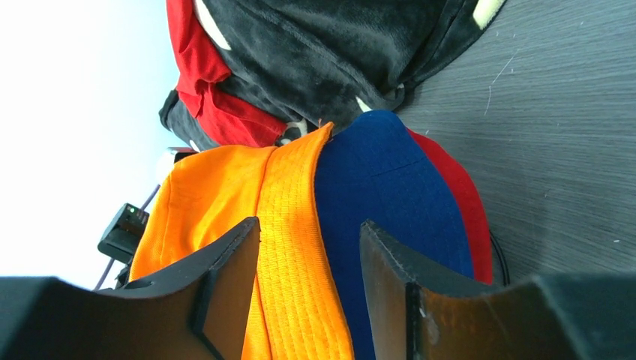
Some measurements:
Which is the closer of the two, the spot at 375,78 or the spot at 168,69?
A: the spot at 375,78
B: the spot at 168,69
A: the spot at 375,78
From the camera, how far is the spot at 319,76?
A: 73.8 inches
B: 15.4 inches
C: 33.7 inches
B: 15.4 inches
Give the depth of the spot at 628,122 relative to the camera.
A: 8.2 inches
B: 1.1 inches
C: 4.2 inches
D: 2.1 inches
A: 8.2 inches
